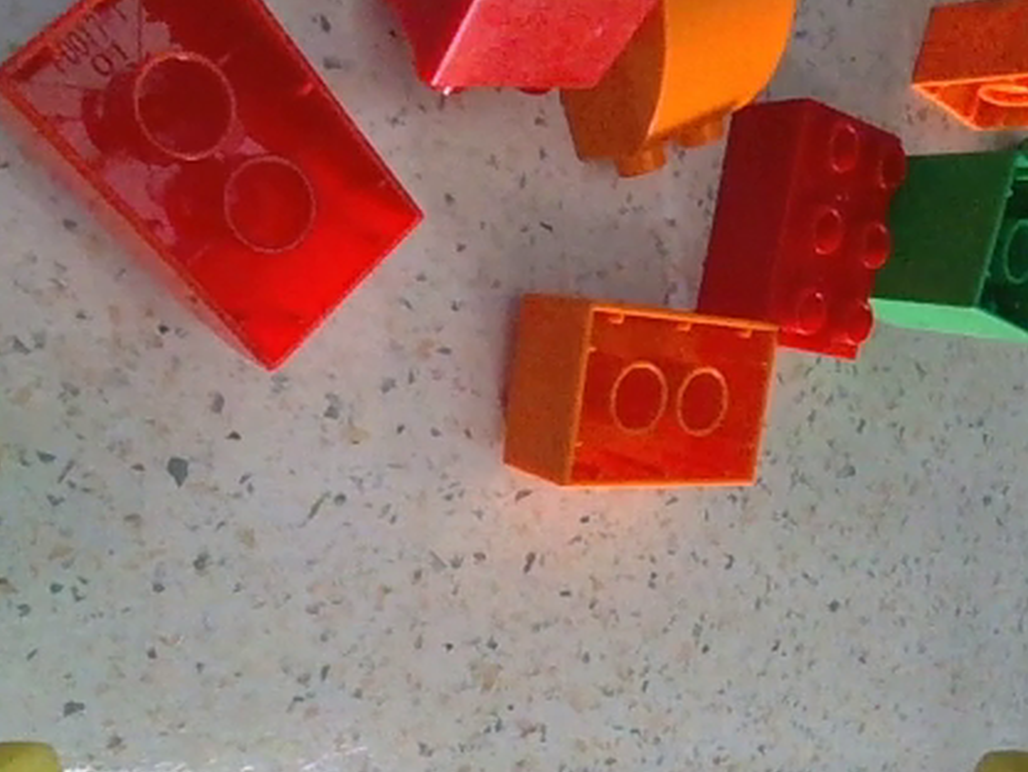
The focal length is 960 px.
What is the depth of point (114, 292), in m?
0.139
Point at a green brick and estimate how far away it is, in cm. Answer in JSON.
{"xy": [984, 225], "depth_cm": 18.6}
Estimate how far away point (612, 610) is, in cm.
20.7
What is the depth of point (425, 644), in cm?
18.2
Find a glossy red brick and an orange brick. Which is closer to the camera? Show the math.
Glossy red brick: pixel (168, 90), depth ≈ 11.7 cm
Orange brick: pixel (1011, 62), depth ≈ 20.8 cm
Compare the depths: 11.7 < 20.8
Answer: glossy red brick
